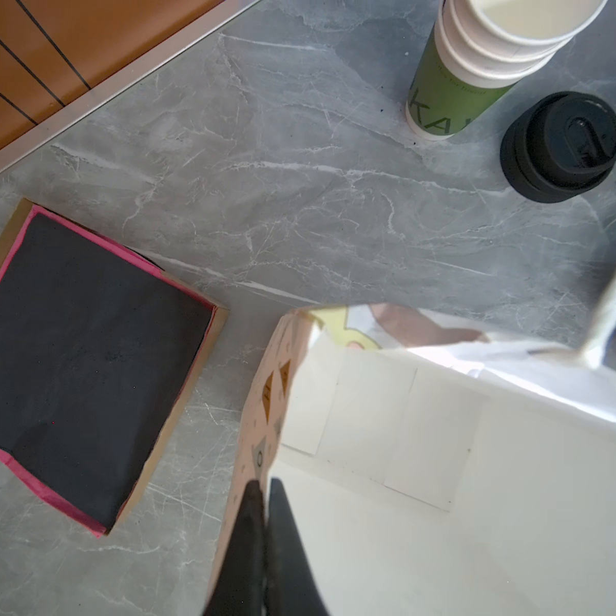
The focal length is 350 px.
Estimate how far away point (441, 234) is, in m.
0.344
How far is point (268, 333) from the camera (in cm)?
34.8
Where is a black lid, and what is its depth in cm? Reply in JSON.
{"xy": [559, 150], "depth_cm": 30.3}
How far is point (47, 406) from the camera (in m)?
0.314
